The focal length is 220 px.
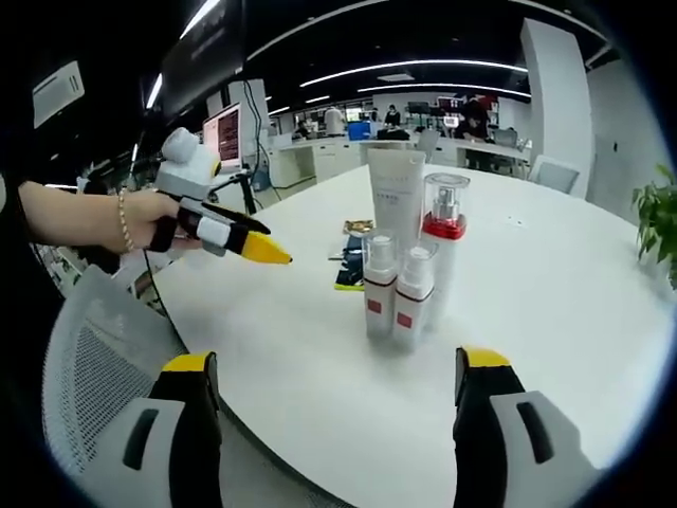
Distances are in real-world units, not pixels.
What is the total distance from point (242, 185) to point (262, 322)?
0.721 m

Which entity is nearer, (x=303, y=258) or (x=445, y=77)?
(x=303, y=258)

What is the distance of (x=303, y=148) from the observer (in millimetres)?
3564

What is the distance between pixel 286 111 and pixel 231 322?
595.9 centimetres

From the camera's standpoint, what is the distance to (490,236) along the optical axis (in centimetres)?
38.3

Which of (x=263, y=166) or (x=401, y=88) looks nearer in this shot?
(x=263, y=166)

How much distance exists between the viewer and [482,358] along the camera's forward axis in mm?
78

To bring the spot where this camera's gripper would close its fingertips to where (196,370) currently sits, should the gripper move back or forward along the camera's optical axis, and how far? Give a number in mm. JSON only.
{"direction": "back", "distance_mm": 54}

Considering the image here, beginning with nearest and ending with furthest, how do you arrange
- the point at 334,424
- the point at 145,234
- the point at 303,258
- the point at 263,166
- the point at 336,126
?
1. the point at 334,424
2. the point at 145,234
3. the point at 303,258
4. the point at 263,166
5. the point at 336,126

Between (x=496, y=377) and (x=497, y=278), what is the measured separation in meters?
0.288

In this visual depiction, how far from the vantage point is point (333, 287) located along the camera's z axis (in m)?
0.329

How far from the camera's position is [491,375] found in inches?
2.58

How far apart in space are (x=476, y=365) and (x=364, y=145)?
280.2cm

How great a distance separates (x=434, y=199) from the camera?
0.579ft

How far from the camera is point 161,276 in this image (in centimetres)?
42.3

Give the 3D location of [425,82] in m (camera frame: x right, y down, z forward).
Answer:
(2.263, -4.351, 4.050)

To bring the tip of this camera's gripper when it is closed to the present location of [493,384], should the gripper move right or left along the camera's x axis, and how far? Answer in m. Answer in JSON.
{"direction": "right", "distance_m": 0.050}

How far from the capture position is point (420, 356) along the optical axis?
0.687ft

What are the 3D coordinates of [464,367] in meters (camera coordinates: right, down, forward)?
(0.056, 0.049, 0.077)

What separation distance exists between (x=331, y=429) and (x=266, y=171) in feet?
13.337

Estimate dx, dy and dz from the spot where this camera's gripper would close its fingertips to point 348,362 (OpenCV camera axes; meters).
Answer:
(0.002, 0.059, 0.091)

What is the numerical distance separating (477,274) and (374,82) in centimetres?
607.6

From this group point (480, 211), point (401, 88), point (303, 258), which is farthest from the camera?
point (401, 88)

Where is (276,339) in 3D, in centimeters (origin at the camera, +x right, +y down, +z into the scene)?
(-7.3, 10.5, 25.7)

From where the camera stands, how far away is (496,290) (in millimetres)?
263

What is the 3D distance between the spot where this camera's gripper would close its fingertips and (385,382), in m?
0.103
